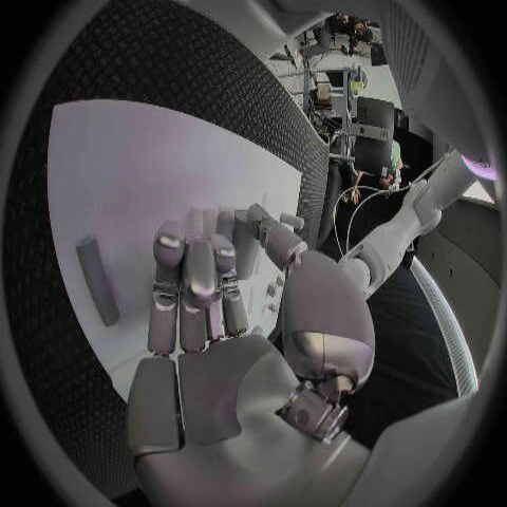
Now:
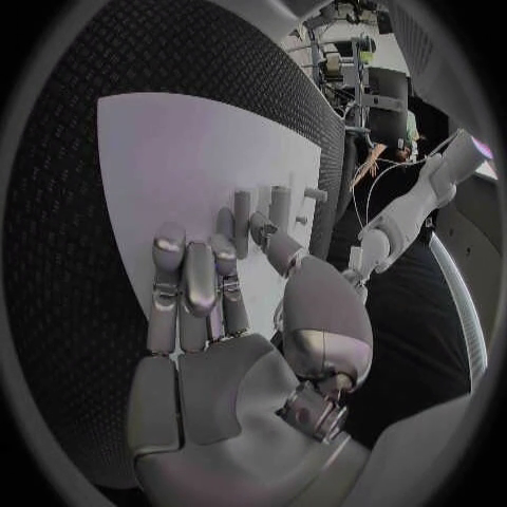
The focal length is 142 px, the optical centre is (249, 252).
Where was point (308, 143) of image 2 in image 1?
[289, 167]
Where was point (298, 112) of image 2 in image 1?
[280, 134]
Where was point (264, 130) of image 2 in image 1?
[238, 149]
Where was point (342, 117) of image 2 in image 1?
[327, 144]
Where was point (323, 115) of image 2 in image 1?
[308, 141]
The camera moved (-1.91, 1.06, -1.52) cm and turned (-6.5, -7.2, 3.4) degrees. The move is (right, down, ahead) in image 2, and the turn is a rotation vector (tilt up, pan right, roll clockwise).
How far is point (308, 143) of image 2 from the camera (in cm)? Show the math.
Same point in image 1: (289, 167)
Lens distortion: too large to triangulate
Estimated depth ≈ 23.8 cm
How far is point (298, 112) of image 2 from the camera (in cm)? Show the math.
Same point in image 1: (280, 134)
Lens distortion: too large to triangulate
Estimated depth ≈ 19.0 cm
